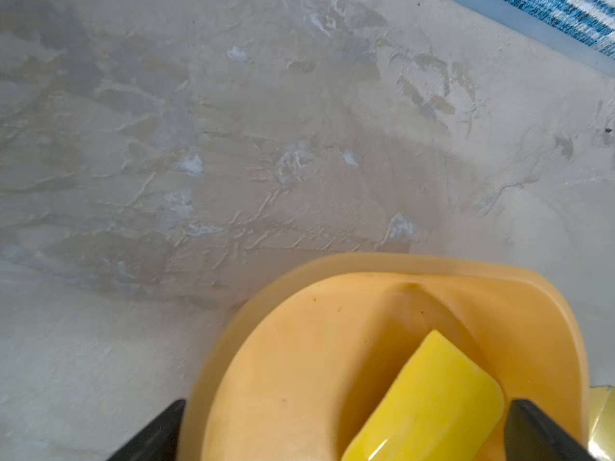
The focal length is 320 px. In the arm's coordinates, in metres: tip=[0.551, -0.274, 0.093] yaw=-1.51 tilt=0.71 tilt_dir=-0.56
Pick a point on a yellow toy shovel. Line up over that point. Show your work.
Yellow toy shovel: pixel (406, 460)
Going straight down, the gripper lands at: (295, 359)
Error right in the image ~ 0.051 m
Error up in the image ~ -0.048 m
Image right, in the arm's axes = (cos(yaw), sin(yaw)) = (cos(-1.51), sin(-1.51)) = (0.061, -0.998)
Image up, in the arm's axes = (-sin(yaw), cos(yaw)) = (0.998, 0.061)
Move = error right * image right + error up * image up = 0.051 * (0.061, -0.998) + (-0.048) * (0.998, 0.061) = (-0.045, -0.054) m
Target = tip + move = (0.551, -0.274) + (-0.045, -0.054) = (0.506, -0.328) m
Distance to move = sqrt((-0.045)**2 + (-0.054)**2) = 0.070 m
Lined up before moving (within 0.02 m)? 0.070 >= 0.02, so no
